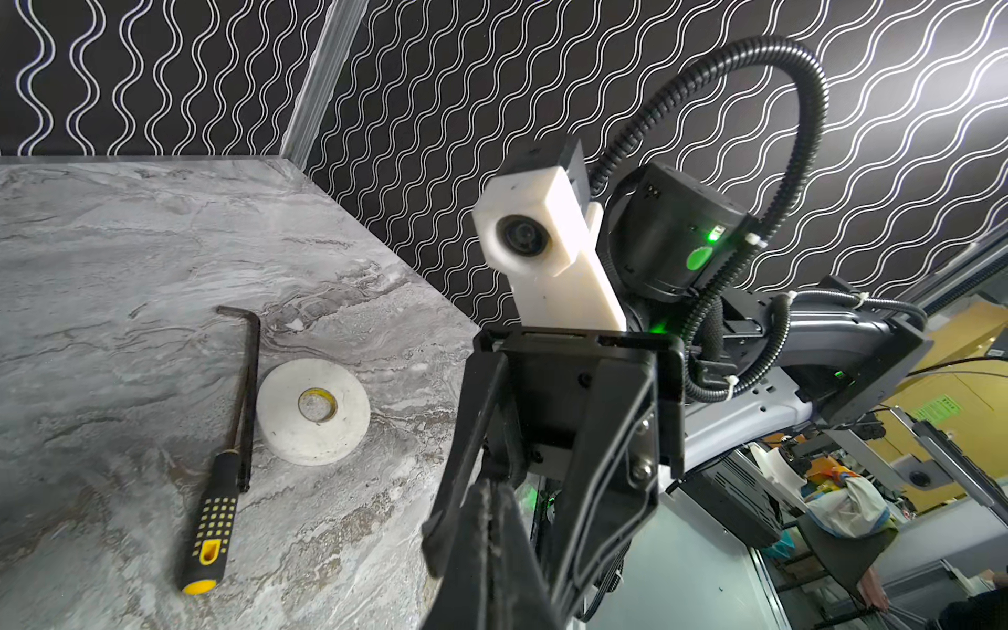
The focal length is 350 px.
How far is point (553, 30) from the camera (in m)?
0.553
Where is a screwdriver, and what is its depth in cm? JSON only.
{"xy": [205, 556], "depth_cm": 24.6}
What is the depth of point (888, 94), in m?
0.489
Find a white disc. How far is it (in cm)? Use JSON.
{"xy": [313, 410], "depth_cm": 38.9}
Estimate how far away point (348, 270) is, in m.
0.597
